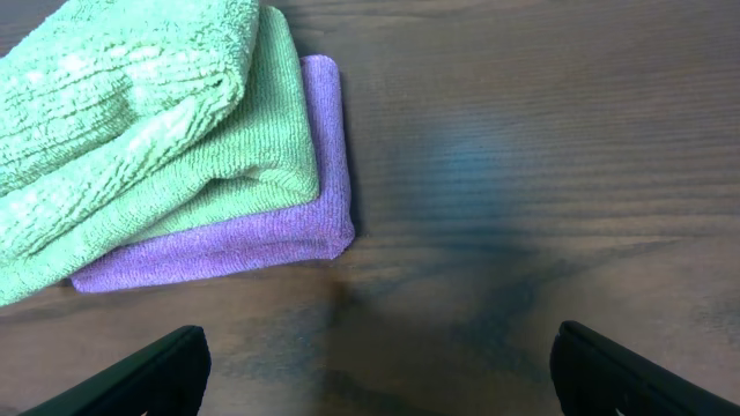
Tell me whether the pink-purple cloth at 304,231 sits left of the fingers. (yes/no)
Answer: yes
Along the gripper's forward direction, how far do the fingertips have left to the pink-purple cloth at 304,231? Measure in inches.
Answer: The along-axis distance from the fingertips to the pink-purple cloth at 304,231 works out to 3.0 in.
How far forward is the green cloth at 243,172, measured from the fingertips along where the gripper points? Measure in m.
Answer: The remaining forward travel before the fingers are even with the green cloth at 243,172 is 0.068 m.
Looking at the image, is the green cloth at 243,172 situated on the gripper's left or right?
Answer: To reach the green cloth at 243,172, the hand has to go left.
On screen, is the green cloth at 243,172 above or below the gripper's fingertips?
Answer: In the photo, the green cloth at 243,172 is above the gripper's fingertips.
